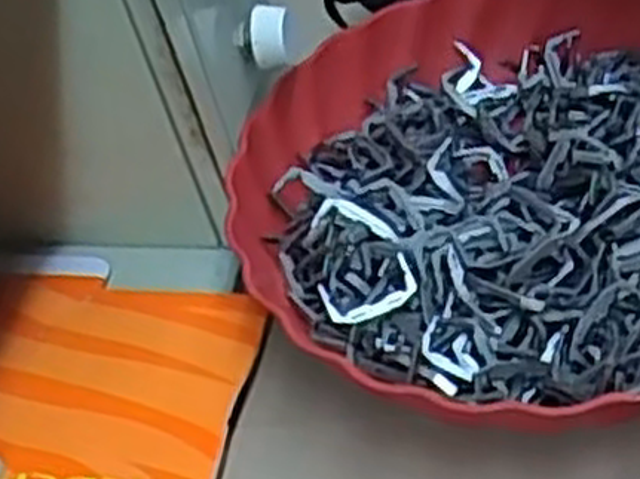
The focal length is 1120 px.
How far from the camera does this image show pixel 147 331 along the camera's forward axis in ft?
1.47

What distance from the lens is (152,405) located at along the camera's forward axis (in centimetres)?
41.9

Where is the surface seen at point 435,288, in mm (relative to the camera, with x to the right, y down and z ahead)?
(44, 18, 421)

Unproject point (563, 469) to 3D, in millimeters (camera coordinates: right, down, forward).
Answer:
(84, 80, 378)

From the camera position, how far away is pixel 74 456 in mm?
411

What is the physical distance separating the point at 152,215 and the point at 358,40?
0.404 ft

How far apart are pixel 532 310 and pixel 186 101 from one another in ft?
0.48

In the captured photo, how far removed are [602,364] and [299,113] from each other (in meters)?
0.19

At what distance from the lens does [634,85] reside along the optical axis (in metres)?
0.47

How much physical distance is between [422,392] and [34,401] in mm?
155

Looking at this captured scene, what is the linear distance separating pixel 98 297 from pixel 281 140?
99 mm

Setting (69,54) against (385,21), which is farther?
(385,21)

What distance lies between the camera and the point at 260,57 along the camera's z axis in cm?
46.6

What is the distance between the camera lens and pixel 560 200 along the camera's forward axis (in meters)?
0.45

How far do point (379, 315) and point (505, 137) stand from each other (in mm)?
121

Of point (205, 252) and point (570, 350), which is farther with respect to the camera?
point (205, 252)

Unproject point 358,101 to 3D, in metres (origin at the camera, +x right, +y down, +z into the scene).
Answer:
(0.018, -0.062, 0.516)

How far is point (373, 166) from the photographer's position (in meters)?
0.49

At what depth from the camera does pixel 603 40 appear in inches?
19.79

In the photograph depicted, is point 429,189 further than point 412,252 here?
Yes

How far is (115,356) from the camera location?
44.1cm
